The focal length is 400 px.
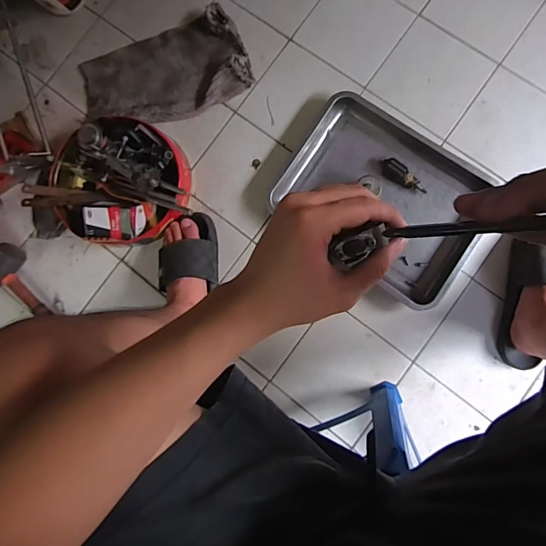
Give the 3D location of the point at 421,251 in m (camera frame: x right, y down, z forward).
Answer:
(0.295, -0.045, 0.756)

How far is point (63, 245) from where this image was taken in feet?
2.90

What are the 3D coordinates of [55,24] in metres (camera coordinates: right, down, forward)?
(-0.493, -0.569, 0.876)

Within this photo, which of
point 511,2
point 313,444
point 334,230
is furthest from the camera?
point 511,2

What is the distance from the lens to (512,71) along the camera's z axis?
2.338ft

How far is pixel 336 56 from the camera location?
767 millimetres

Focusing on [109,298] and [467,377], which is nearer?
[467,377]

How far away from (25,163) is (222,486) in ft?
2.36

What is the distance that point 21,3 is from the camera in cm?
84.9

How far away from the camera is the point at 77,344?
36.6cm

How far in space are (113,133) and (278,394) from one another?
61.2 centimetres

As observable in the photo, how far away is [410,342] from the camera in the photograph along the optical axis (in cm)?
77.1

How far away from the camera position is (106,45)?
85.1 centimetres

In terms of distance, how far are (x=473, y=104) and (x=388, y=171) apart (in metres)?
0.23

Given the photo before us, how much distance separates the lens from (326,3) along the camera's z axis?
30.17 inches

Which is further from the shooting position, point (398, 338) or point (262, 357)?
point (262, 357)

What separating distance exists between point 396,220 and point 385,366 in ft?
1.86

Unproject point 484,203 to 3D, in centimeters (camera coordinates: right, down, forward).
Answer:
(10.0, -3.3, 17.5)

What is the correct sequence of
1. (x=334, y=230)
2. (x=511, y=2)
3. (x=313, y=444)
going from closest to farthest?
(x=334, y=230)
(x=313, y=444)
(x=511, y=2)

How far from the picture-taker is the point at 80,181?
2.875 feet

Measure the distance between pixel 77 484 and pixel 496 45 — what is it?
93.5 cm

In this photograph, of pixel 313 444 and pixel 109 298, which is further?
pixel 109 298

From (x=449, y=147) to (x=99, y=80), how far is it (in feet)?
2.51
